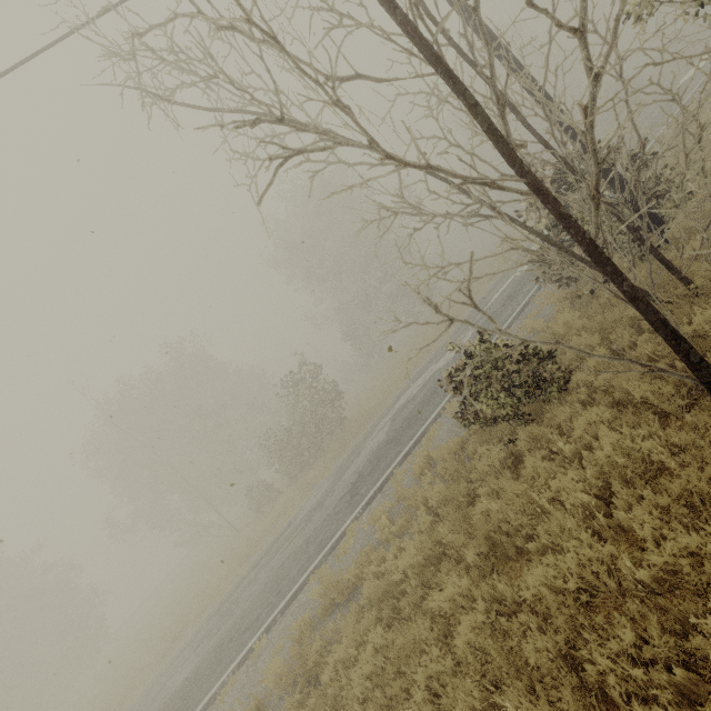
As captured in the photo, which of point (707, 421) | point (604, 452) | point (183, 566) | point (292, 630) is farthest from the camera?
point (183, 566)

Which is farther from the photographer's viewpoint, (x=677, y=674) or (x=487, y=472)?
(x=487, y=472)

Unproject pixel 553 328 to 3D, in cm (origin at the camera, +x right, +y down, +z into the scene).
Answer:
(483, -66, 866)

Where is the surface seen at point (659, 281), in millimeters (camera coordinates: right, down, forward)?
(5111, -1243, 5980)

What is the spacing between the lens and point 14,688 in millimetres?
21781

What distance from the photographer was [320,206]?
29828mm

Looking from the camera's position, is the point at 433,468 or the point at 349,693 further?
the point at 433,468

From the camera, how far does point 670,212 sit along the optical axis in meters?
7.81

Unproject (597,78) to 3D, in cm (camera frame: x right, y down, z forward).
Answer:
(220, -253, 324)

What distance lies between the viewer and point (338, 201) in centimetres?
3080

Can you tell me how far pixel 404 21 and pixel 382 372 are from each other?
88.2 ft

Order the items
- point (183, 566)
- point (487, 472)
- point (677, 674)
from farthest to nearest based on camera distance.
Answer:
point (183, 566) → point (487, 472) → point (677, 674)

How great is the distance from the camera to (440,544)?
633cm

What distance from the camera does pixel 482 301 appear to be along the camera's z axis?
19.1 metres

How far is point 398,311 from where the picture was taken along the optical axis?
32188 mm

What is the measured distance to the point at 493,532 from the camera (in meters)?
5.44

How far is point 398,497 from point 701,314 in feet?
23.1

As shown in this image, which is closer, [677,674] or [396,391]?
[677,674]

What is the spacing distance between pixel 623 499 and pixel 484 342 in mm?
3526

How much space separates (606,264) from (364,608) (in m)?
7.02
